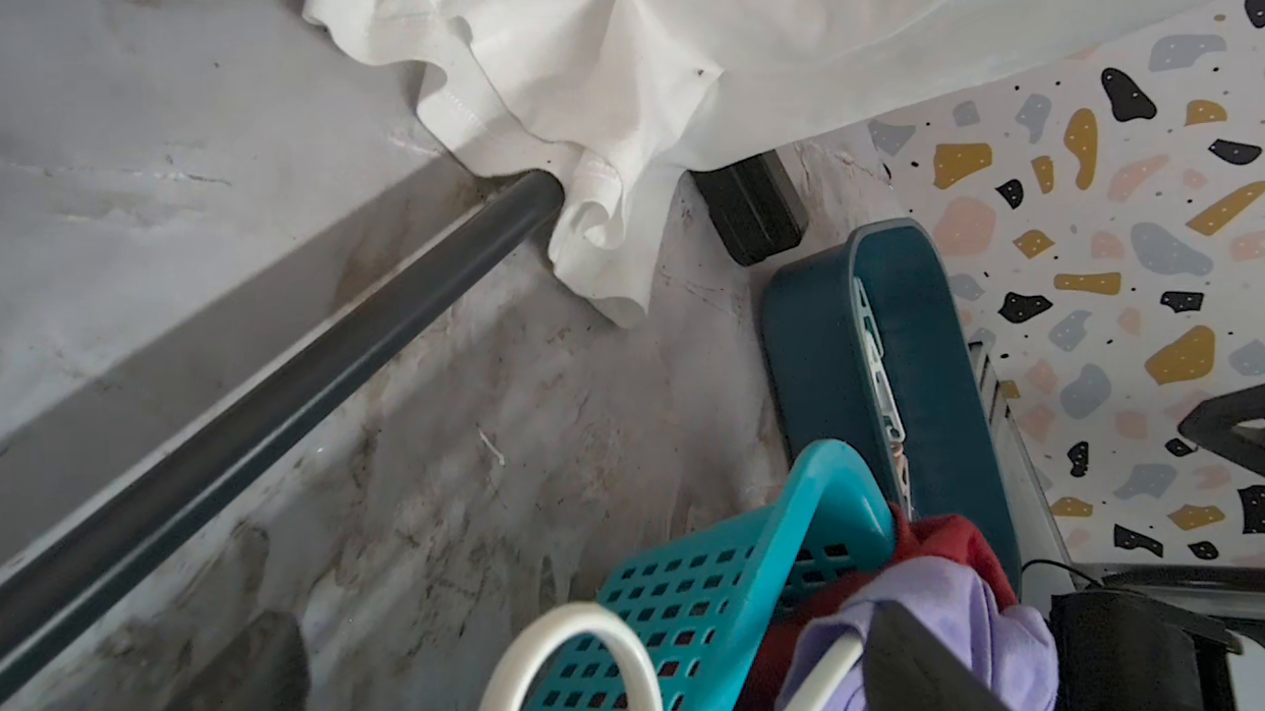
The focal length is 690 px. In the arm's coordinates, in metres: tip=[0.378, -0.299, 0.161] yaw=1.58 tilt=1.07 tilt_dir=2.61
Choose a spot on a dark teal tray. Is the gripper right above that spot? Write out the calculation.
Dark teal tray: pixel (811, 341)
Going straight down, the gripper lands at: (235, 598)
Offset right in the image ≈ 0.269 m
Offset up in the image ≈ 0.111 m
Image right, in the arm's axes = (cos(yaw), sin(yaw)) = (cos(1.58), sin(1.58)) = (-0.009, 1.000)
Image up, in the arm's axes = (-sin(yaw), cos(yaw)) = (-1.000, -0.009)
Move = offset right · image right + offset up · image up = 0.269 · (-0.009, 1.000) + 0.111 · (-1.000, -0.009) = (-0.113, 0.268) m
Goal = tip + move = (0.378, -0.299) + (-0.113, 0.268) = (0.265, -0.031) m
Distance to move = √((-0.113)² + 0.268²) = 0.291 m
Lined up (within 0.02 m)? 0.291 ≥ 0.02, so no
